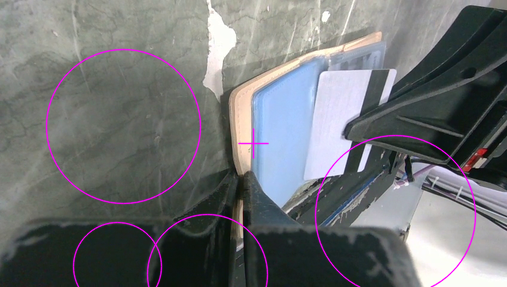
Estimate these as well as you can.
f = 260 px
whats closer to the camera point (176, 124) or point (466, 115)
point (176, 124)
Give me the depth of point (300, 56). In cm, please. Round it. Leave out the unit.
15
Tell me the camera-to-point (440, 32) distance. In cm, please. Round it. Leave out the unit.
32
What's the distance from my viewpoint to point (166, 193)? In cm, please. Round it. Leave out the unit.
12
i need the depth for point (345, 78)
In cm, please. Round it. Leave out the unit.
16
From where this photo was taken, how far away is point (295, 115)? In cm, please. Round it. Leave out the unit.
16
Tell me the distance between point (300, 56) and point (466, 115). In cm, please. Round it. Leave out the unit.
12
